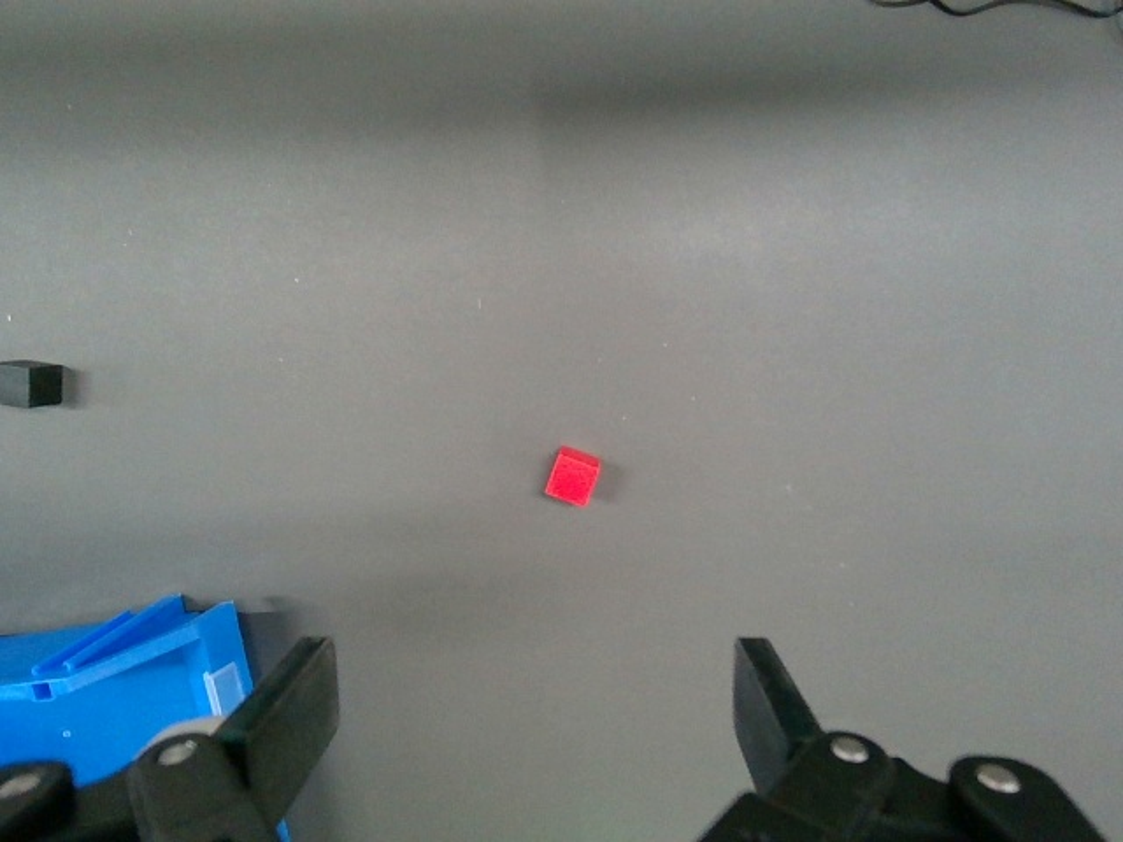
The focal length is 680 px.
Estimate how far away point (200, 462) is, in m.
0.610
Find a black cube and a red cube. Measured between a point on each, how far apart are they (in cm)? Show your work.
Black cube: at (28, 385), depth ≈ 58.1 cm
Red cube: at (574, 472), depth ≈ 56.6 cm
Gap in the image plane ≈ 47.7 cm
Depth gap = 58.1 - 56.6 = 1.5 cm
Distance = √(gap in the image plane² + depth gap²) = √(47.7² + 1.5²) = 47.7 cm
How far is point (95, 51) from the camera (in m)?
0.555
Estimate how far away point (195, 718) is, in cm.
64.6
